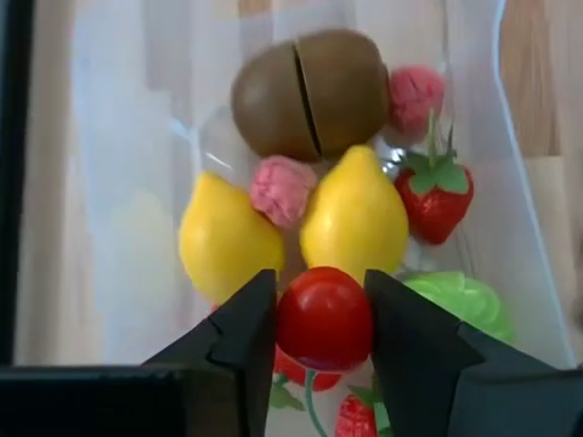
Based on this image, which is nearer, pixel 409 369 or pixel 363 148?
pixel 409 369

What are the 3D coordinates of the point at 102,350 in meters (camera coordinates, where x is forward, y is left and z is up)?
(0.196, 0.095, -0.066)

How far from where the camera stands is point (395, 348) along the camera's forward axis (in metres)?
0.080

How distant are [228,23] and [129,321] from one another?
6.44 inches

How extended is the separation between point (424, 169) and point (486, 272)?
0.059 metres

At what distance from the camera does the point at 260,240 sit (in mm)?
151

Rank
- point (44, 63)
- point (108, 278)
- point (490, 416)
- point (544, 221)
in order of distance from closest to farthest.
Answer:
point (490, 416) < point (544, 221) < point (108, 278) < point (44, 63)

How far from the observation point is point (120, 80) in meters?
0.215

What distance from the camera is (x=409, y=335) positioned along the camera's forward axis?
0.074 m

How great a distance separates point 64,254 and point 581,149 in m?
0.257

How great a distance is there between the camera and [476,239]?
0.582 feet

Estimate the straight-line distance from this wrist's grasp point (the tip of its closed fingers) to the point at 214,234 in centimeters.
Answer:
5.7

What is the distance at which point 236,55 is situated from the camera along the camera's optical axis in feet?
0.679

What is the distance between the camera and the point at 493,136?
0.182 meters

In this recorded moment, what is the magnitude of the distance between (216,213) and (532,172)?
142mm

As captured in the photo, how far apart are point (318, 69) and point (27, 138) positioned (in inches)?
6.77

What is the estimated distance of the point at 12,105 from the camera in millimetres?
215

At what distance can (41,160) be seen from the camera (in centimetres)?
21.5

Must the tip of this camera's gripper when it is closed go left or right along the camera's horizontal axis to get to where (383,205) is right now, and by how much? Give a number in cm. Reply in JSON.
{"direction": "right", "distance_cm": 2.3}

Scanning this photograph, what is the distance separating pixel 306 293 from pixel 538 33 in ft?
0.598

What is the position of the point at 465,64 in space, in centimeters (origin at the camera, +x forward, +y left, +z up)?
(18.9, -8.4, 7.4)

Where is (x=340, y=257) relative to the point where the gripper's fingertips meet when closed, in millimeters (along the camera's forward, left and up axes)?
(33, -7, 6)

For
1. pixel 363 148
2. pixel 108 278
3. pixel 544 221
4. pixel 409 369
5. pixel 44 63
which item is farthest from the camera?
pixel 44 63

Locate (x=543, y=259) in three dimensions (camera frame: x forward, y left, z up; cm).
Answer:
(17.3, -11.2, -1.8)

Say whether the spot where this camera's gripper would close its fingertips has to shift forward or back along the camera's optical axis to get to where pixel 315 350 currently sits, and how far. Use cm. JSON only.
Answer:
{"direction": "back", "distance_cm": 2.1}

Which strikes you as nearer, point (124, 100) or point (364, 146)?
point (364, 146)

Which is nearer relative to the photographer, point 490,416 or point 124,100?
point 490,416
